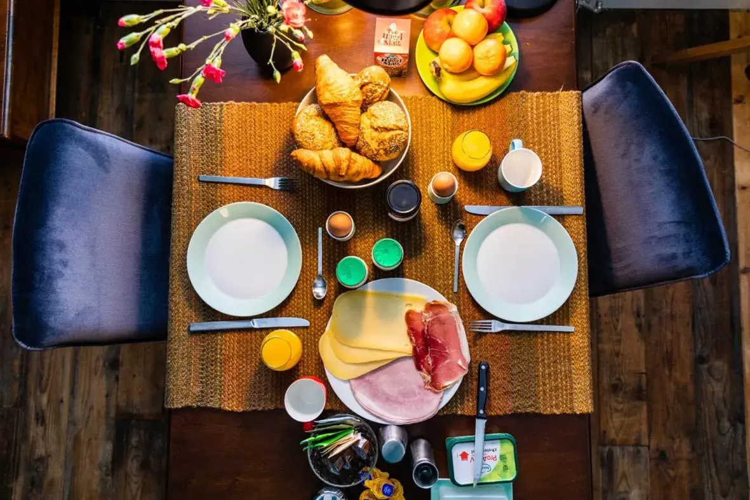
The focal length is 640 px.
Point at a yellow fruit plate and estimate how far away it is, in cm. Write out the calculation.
Pixel: (430, 56)
Edges: (417, 69), (520, 58)
Size in the image = √((520 - 417)² + (69 - 58)²) = 104 px
Real size ≈ 19.7 cm
Distance = focal length · real size / size in the image = 640 · 19.7 / 104 = 121.2 cm
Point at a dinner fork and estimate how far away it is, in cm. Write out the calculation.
Pixel: (513, 326)
Edges: (468, 326), (575, 329)
Size in the image = √((575 - 468)² + (329 - 326)²) = 107 px
Real size ≈ 19.3 cm
Distance = focal length · real size / size in the image = 640 · 19.3 / 107 = 115.4 cm
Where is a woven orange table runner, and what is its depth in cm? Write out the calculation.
Pixel: (421, 239)
Edges: (172, 251), (583, 244)
Size in the image = √((583 - 172)² + (251 - 244)²) = 411 px
Real size ≈ 76.5 cm
Distance = focal length · real size / size in the image = 640 · 76.5 / 411 = 119.1 cm
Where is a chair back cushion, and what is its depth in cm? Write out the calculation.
Pixel: (643, 188)
Edges: (621, 64), (663, 282)
Size in the image = √((663 - 621)² + (282 - 64)²) = 222 px
Real size ≈ 42.1 cm
Distance = focal length · real size / size in the image = 640 · 42.1 / 222 = 121.4 cm
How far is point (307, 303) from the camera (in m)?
1.183
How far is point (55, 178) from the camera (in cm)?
119.8
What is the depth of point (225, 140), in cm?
120.4
